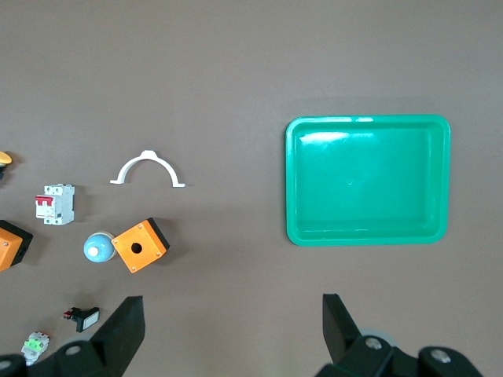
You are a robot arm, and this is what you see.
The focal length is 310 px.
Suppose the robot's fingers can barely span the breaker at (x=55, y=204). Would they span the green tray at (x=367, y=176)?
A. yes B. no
B

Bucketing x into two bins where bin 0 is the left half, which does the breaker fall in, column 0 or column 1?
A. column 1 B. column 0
B

